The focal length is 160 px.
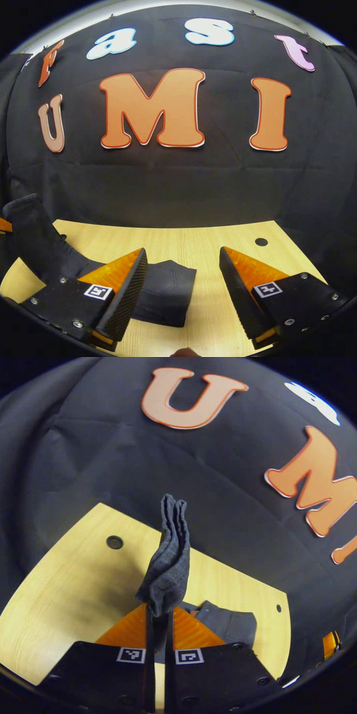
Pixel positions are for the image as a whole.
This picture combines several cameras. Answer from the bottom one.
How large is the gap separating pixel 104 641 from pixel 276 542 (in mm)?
631

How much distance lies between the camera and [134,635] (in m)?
0.080

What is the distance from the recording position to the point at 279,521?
0.485 meters

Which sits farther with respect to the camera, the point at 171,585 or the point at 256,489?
the point at 256,489

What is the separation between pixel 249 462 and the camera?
1.242 ft

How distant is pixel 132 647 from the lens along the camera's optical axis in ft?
0.213

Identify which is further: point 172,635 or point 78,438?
point 78,438

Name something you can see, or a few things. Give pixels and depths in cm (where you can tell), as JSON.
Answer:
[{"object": "jeans", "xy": [168, 565], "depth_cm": 13.3}, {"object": "table", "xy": [66, 590]}]

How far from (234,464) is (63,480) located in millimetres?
635

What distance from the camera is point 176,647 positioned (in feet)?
0.228

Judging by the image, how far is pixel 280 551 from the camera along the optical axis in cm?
54.0

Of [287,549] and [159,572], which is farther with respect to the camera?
[287,549]

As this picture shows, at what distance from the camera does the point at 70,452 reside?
0.420 metres

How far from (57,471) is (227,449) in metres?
0.614

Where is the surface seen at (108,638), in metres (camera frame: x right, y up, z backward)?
(-0.041, -0.073, -0.072)

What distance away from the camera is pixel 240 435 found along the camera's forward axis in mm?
331

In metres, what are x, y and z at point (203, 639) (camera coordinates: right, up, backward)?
(0.018, -0.073, -0.079)
